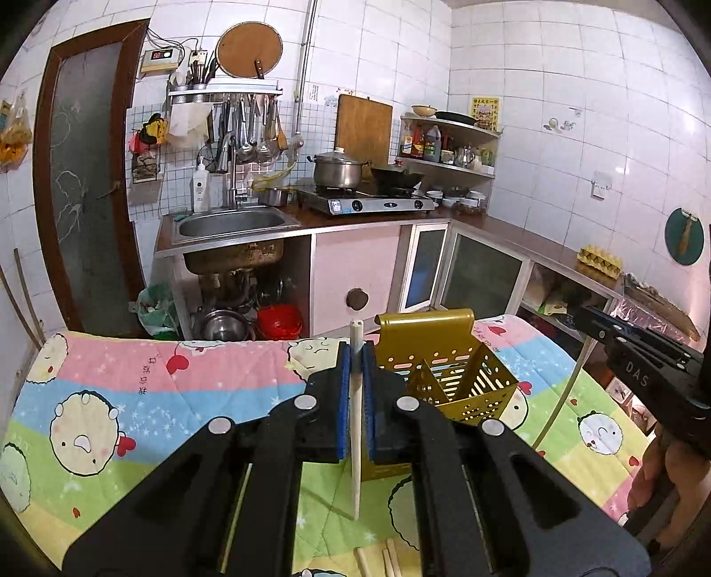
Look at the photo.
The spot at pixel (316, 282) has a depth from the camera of 1.22 m.
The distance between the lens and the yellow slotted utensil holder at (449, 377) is 0.30 m.
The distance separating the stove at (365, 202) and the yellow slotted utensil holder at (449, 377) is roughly 1.07 m.
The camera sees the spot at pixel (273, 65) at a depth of 1.08 m.
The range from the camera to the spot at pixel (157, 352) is 0.35 m.
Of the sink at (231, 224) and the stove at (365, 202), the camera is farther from the stove.
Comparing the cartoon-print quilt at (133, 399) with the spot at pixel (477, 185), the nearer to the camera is the cartoon-print quilt at (133, 399).
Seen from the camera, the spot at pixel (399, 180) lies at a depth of 1.42 m.
